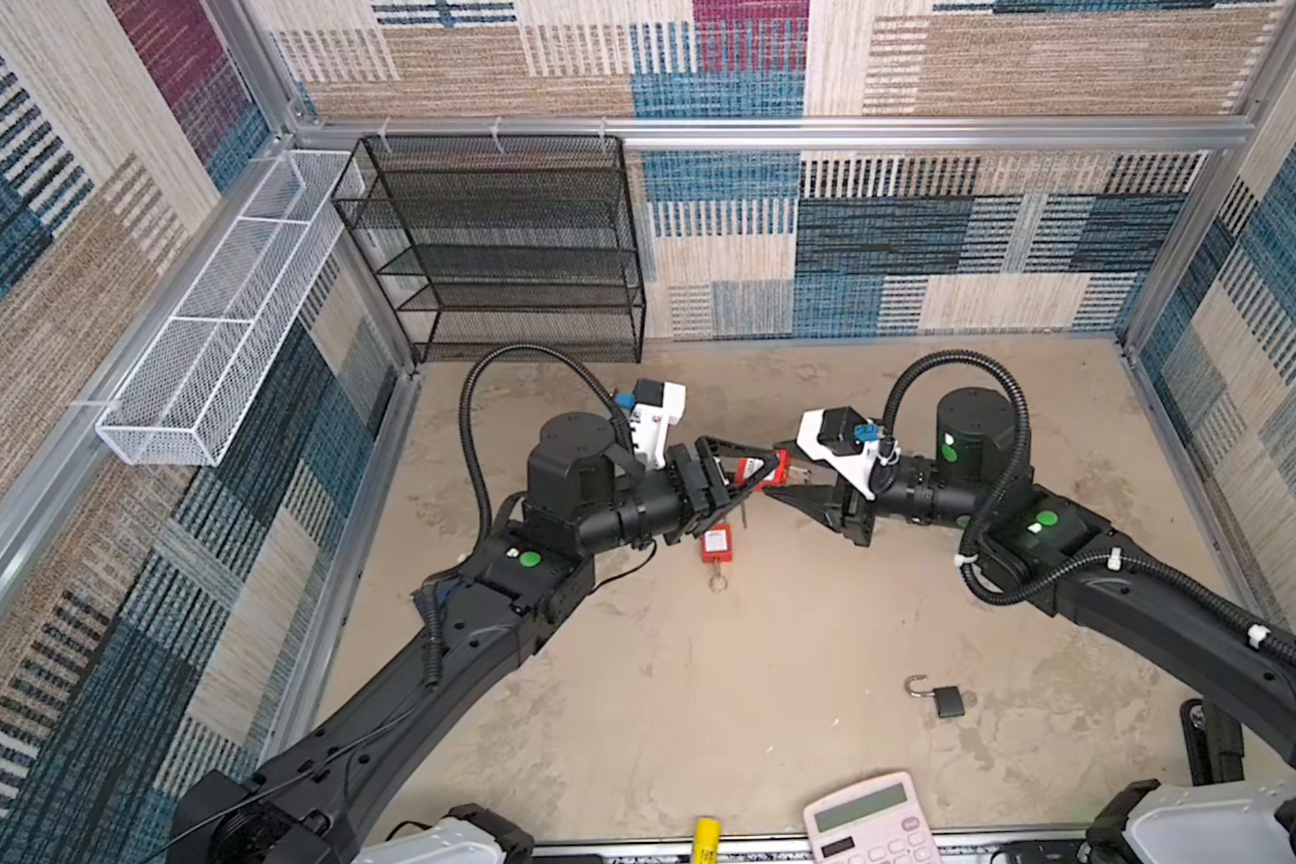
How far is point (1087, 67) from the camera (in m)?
0.942
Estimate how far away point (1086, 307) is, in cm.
125.3
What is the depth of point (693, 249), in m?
1.148
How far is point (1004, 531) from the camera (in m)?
0.587
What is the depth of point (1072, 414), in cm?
115.2
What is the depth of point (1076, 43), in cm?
91.6
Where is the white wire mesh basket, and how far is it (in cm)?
(189, 395), 71.8 cm
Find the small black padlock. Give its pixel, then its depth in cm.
(948, 699), 85.8 cm
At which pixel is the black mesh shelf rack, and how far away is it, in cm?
(457, 229), 110.5 cm
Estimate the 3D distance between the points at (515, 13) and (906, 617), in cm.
84.7
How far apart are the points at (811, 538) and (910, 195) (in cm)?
50.6
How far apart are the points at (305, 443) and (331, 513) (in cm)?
11.2
